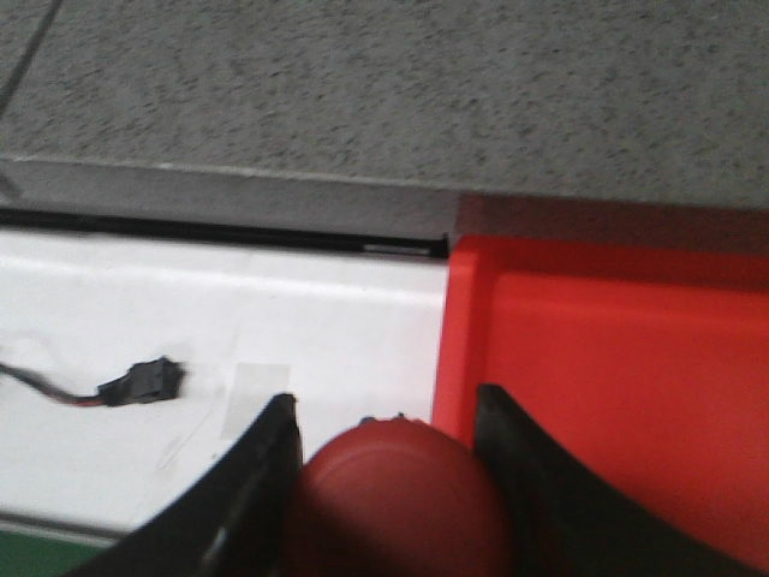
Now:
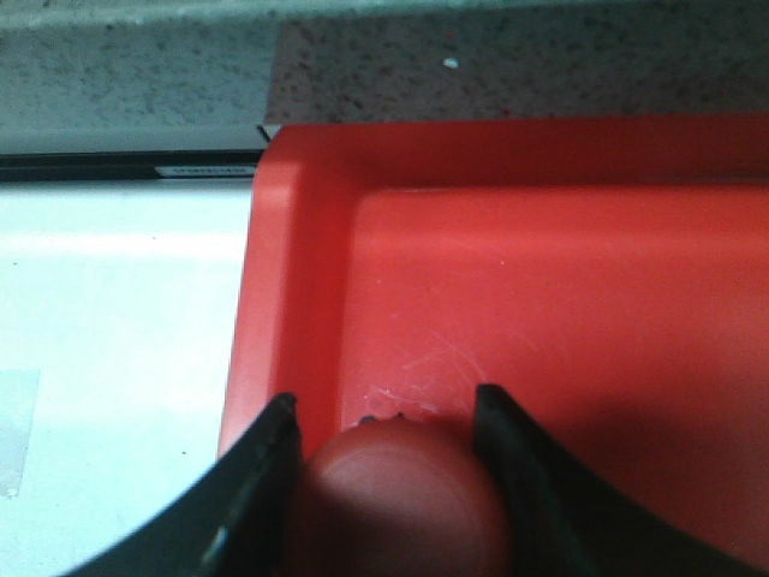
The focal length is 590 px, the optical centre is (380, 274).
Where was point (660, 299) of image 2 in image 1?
[684, 354]
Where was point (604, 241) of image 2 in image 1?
[651, 316]
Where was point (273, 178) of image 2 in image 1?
[462, 261]
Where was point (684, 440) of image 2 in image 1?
[696, 435]
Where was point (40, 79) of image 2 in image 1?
[369, 204]
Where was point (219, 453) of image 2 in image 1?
[434, 415]
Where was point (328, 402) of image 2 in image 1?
hidden
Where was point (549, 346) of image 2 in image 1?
[617, 376]
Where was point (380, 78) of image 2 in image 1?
[551, 222]
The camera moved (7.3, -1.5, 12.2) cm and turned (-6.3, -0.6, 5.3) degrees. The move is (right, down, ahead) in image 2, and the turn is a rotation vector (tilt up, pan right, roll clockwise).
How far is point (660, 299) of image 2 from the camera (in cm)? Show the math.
In image 1: (684, 354)
Lens distortion: small
Without the rotation = (684, 354) rotated by (6.3, 0.6, -5.3) degrees = (693, 260)
Parallax in y = 260 - 299 = -39 px
Pixels from centre = 260 - 274 = -14 px
Depth = (focal length × move down - pixels from centre × move ahead) / parallax = (590 × (-1.5) - (-14) × 12.2) / (-39) = (-885 - (-170.8)) / (-39) = -714.2 / (-39) = 18.3 cm
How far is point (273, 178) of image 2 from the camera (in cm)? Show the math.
In image 1: (462, 261)
Lens distortion: small
Without the rotation = (462, 261) rotated by (6.3, 0.6, -5.3) degrees = (465, 188)
Parallax in x = 465 - 273 = 192 px
Pixels from centre = 465 - 380 = 85 px
Depth = (focal length × move right - pixels from centre × move ahead) / parallax = (590 × 7.3 - 85 × 12.2) / 192 = (4307 - 1037) / 192 = 3270 / 192 = 17.0 cm
